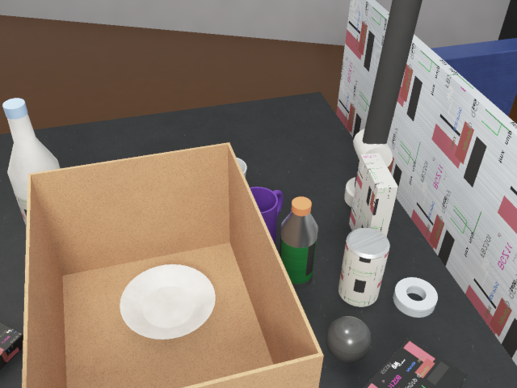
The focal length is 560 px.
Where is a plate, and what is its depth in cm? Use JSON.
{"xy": [167, 301], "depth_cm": 90.1}
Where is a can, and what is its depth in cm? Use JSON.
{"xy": [363, 267], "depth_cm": 84.5}
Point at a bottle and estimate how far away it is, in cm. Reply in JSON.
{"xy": [299, 242], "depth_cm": 86.3}
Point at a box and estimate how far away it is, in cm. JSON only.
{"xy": [373, 195], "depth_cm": 90.8}
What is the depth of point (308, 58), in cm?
317.7
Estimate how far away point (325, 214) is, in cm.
107.9
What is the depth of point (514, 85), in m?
2.18
